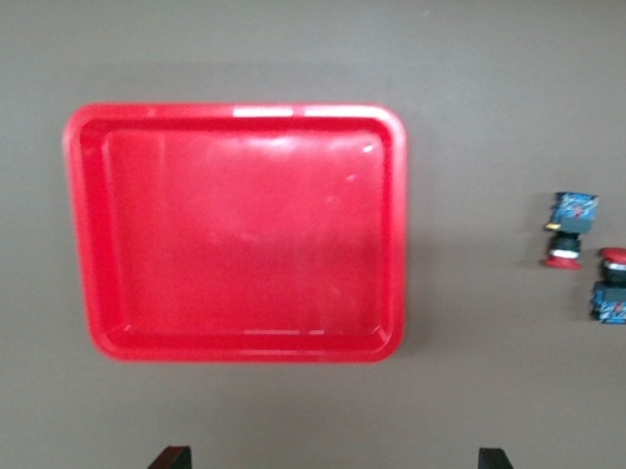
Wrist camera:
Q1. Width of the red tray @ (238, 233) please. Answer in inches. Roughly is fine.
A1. 13 inches.

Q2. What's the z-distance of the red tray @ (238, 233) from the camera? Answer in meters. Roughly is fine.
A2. 0.52 meters.

